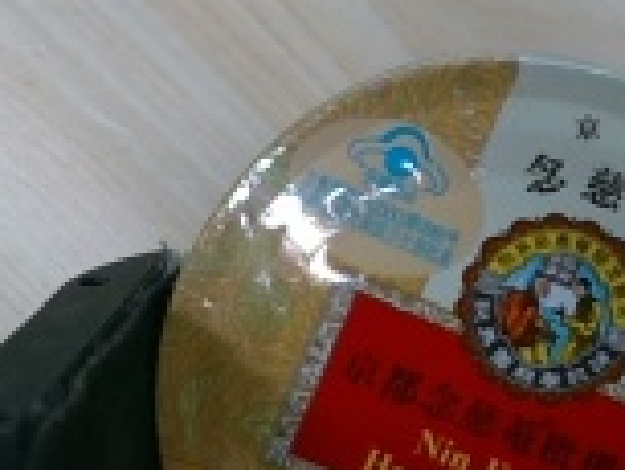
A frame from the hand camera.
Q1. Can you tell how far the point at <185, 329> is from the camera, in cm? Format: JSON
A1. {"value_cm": 7.8}

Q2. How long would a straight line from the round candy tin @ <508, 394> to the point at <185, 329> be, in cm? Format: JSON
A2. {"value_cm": 2.8}

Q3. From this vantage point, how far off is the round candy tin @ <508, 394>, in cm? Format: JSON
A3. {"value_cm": 7.4}

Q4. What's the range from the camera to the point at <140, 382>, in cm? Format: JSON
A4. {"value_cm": 8.4}

